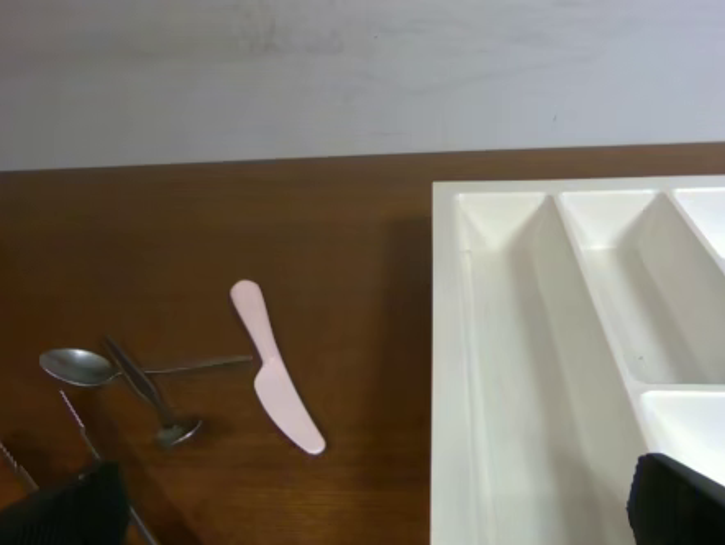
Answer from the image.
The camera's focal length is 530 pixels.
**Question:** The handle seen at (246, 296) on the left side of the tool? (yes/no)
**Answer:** Yes.

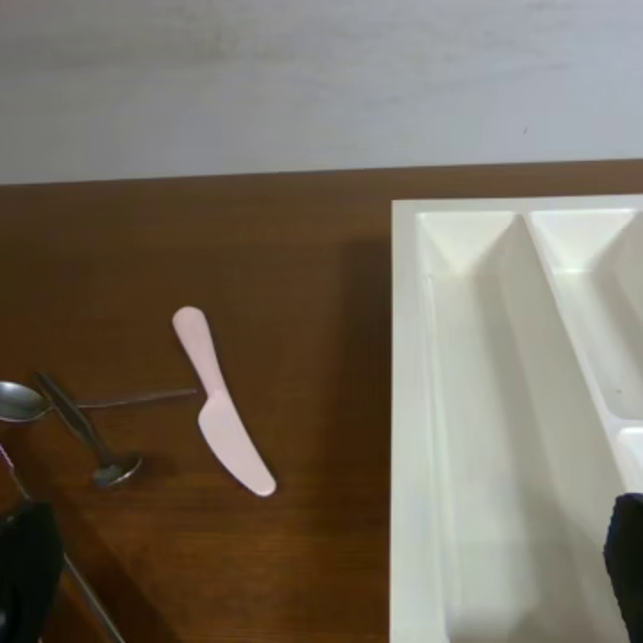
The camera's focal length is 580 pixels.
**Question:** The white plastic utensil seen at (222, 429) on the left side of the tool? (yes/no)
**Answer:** Yes.

